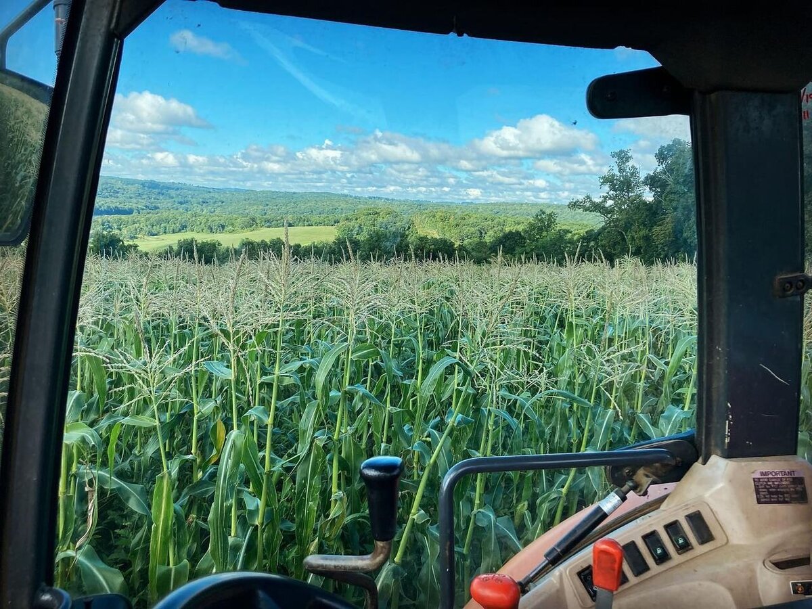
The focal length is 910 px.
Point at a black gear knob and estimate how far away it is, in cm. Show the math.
Pixel: (382, 494)
Opposite edges: (381, 456), (383, 540)
Size in the image = sqrt((383 - 381)^2 + (540 - 456)^2) = 84 px
True size: about 10.5 cm
Depth = focal length * true size / size in the image = 910 * 10.5 / 84 = 113.8 cm
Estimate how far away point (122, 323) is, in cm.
147.6
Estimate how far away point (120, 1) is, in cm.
102.3
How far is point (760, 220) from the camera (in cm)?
128.2
